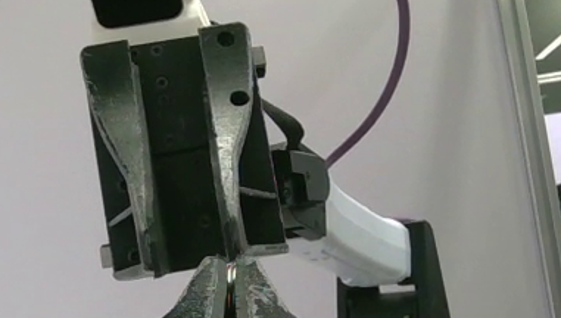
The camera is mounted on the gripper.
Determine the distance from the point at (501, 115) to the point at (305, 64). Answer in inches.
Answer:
Somewhere around 10.2in.
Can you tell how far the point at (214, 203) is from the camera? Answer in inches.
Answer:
The point at (214, 203) sits about 10.8in away.
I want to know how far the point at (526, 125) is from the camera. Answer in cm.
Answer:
The camera is 81.8cm from the point at (526, 125).
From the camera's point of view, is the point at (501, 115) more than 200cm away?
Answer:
No
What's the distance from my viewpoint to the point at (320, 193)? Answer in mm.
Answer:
Close to 433mm.
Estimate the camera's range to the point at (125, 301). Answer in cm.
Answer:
I'd estimate 87.3cm.
